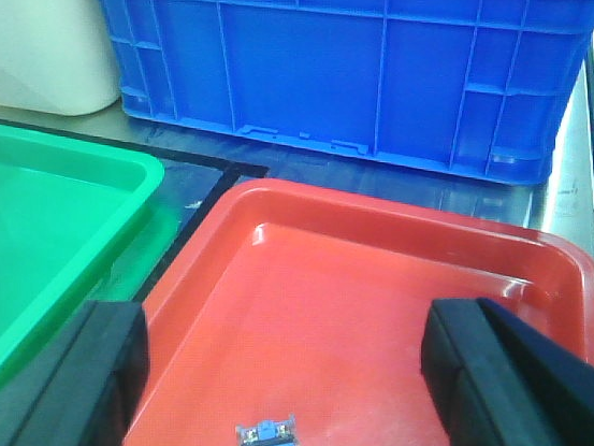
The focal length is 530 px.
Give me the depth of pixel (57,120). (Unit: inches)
About 21.9 in.

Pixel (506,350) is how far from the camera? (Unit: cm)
About 9.6 cm.

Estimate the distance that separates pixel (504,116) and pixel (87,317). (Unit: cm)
About 38.1 cm.

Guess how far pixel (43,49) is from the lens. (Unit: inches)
About 19.7 in.

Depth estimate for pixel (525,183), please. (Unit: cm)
About 43.8 cm.

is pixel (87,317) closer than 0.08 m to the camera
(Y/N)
N.

